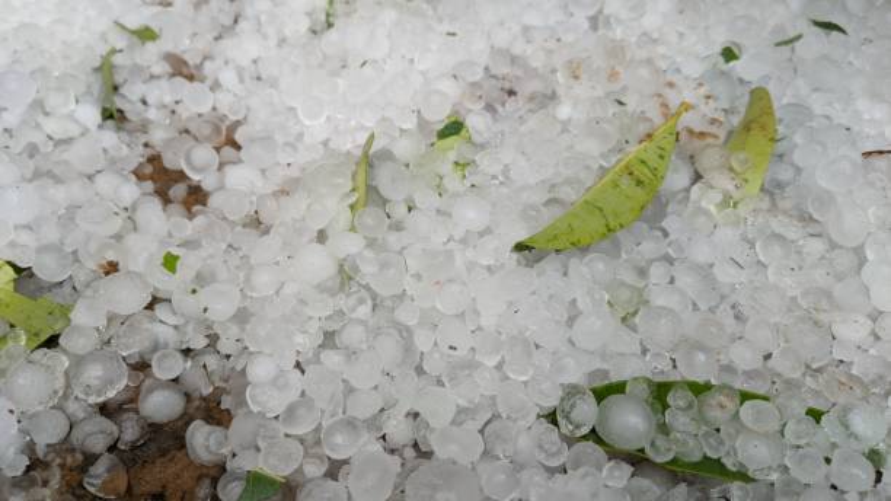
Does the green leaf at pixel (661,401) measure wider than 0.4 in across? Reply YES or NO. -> YES.
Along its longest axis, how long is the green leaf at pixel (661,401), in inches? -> About 3.1 in.
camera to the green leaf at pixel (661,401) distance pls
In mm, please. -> About 388 mm.
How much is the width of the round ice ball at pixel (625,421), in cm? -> About 1.5 cm.
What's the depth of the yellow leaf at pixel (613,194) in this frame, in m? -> About 0.415 m.
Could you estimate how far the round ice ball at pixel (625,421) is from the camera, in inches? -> About 14.8 in.
